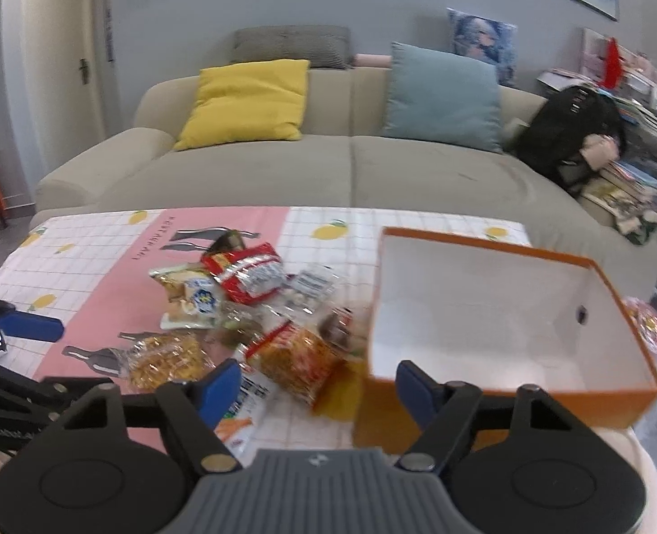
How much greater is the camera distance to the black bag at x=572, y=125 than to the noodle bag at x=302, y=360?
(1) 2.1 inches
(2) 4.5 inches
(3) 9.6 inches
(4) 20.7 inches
4
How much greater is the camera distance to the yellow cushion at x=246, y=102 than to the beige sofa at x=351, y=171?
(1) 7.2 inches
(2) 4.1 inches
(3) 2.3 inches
1
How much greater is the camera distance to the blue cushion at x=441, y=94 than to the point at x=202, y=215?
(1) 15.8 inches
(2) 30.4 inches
1
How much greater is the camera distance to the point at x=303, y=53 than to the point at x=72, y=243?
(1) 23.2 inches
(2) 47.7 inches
1
